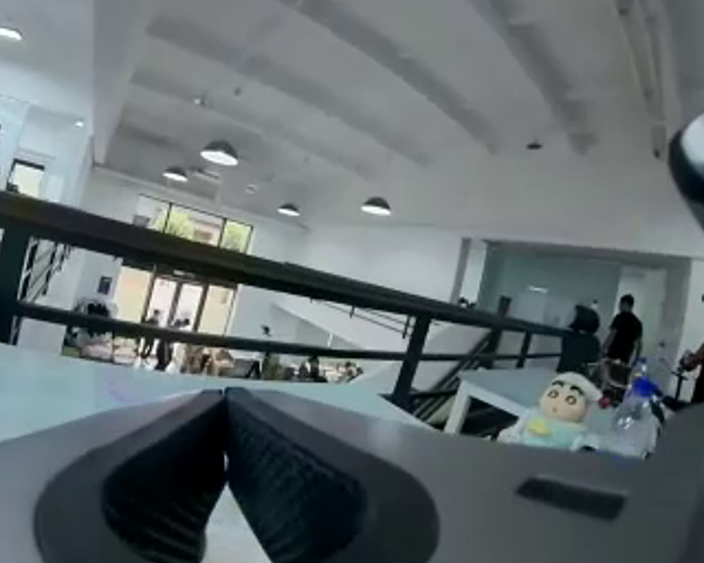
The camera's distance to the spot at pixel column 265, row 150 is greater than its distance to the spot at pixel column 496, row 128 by 4 feet.
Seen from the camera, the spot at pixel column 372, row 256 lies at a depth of 25 feet.
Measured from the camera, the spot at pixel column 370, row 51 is 12 feet away.
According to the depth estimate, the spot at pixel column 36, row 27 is 8 feet from the camera.
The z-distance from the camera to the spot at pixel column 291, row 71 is 14 feet.
